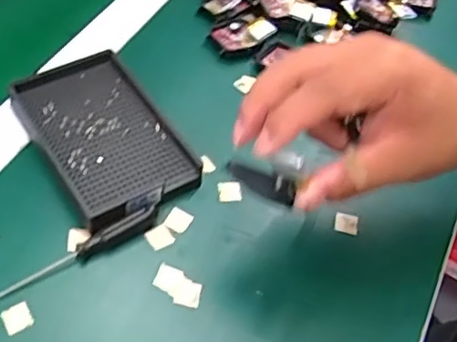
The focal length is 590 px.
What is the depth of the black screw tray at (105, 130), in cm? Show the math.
Endpoints: (73, 60), (165, 200)
Actual span ≈ 12.3 cm
Apparent span = √((165 − 73)² + (200 − 60)²) = 168 px
Distance = focal length × actual span / apparent span = 590 × 12.3 / 168 = 43.2 cm
